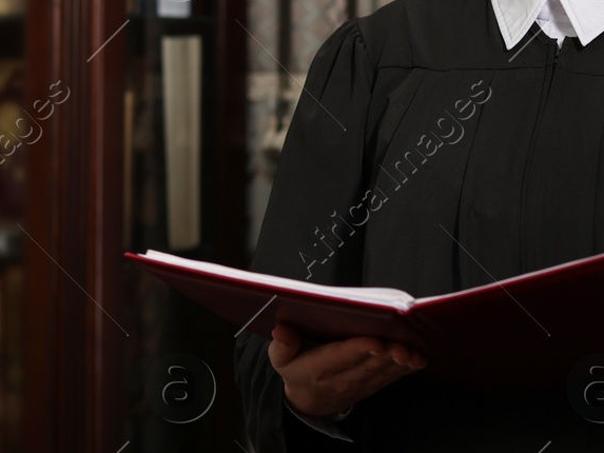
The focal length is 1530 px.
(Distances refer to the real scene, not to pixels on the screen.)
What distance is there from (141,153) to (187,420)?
0.45 meters

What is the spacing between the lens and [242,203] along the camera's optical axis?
2565mm

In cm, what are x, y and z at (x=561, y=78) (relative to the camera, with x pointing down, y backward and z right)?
(-13, -137, 23)

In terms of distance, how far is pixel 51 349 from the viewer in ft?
7.79

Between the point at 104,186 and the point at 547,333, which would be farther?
the point at 104,186

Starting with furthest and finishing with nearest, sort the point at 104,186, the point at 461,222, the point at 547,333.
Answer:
the point at 104,186, the point at 461,222, the point at 547,333

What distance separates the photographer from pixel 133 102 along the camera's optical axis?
2.38 metres

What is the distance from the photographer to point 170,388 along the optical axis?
249 centimetres

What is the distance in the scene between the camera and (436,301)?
1.03 m

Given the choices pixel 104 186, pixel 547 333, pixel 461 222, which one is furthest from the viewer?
pixel 104 186

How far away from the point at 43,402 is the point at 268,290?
1368mm

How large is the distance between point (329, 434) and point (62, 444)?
3.50 feet

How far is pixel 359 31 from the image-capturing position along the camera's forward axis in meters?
1.52

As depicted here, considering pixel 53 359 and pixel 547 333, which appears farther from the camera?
pixel 53 359

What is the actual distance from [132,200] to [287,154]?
95 centimetres

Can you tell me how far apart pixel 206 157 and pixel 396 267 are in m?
1.17

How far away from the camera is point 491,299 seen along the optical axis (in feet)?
3.37

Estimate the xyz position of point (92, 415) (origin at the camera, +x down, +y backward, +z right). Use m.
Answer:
(0.28, -2.34, -0.31)

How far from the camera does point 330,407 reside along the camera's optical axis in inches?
51.9

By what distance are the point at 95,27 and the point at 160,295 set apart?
17.3 inches

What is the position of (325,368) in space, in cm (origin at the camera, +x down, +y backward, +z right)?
(11, -125, 2)

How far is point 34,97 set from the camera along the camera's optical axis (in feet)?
7.73
